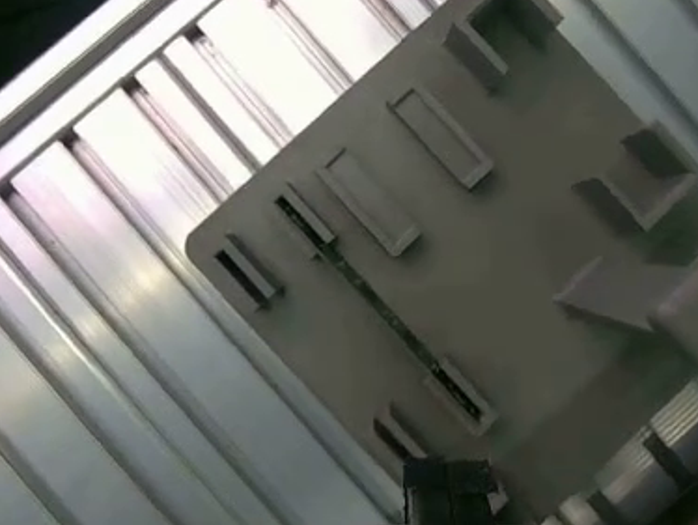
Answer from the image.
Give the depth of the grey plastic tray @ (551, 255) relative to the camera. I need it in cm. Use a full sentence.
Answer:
By my estimate, the grey plastic tray @ (551, 255) is 35.2 cm from the camera.
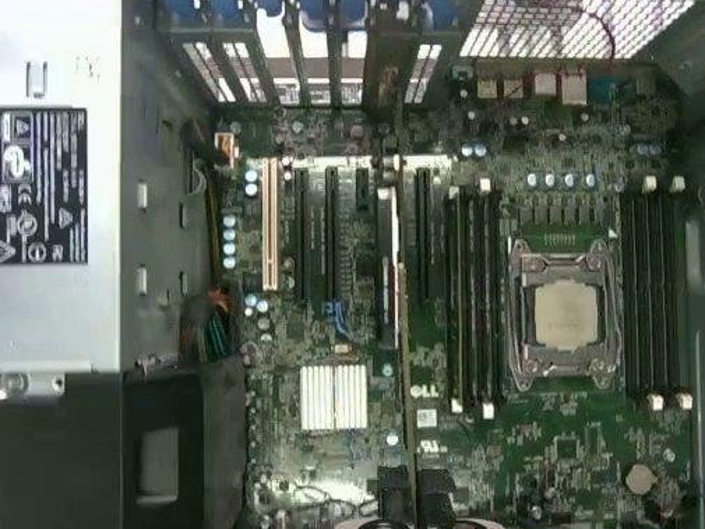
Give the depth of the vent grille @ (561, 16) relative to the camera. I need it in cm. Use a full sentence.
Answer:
By my estimate, the vent grille @ (561, 16) is 29.3 cm from the camera.
